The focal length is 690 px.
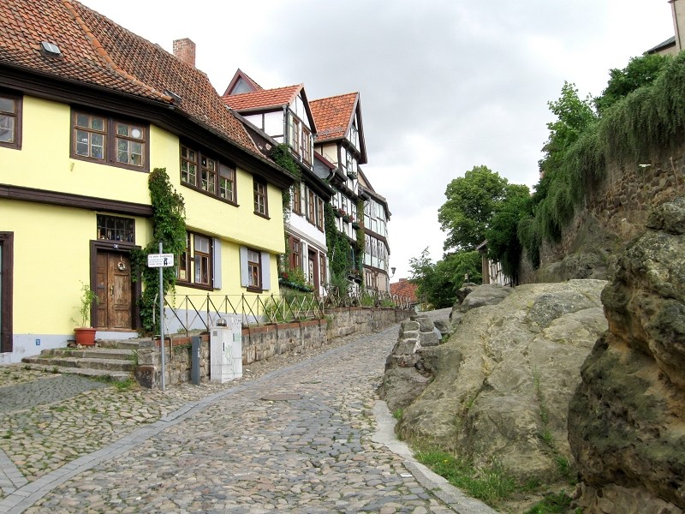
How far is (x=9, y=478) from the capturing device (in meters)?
7.57

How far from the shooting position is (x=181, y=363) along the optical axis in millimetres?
14781

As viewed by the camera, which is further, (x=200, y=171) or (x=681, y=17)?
(x=681, y=17)

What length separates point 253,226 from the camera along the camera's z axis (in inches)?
907

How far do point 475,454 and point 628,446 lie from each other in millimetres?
2669

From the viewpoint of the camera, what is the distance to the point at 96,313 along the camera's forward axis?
54.7 ft

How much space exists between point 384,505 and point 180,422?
551 centimetres

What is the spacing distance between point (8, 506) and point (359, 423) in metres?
4.97

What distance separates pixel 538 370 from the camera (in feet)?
26.2

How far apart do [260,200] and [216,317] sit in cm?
571

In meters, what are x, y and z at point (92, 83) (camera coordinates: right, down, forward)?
(-5.98, -4.14, 16.53)

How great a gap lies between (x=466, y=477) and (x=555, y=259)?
62.3 ft

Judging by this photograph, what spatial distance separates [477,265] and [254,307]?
31.2 metres

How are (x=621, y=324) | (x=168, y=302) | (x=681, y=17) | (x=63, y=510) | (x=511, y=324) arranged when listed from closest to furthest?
(x=621, y=324) → (x=63, y=510) → (x=511, y=324) → (x=168, y=302) → (x=681, y=17)

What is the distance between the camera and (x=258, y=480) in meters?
7.50

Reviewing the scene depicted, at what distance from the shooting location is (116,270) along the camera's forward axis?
17.3 metres

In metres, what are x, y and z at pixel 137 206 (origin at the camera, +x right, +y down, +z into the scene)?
(-5.20, -1.27, 17.56)

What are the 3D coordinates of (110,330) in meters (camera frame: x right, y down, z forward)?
(-5.64, 1.78, 16.80)

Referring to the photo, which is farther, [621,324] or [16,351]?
[16,351]

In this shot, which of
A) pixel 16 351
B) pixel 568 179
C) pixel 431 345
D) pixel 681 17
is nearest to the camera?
pixel 431 345

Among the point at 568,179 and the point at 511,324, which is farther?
the point at 568,179

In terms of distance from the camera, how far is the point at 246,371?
661 inches

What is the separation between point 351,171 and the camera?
4288 centimetres
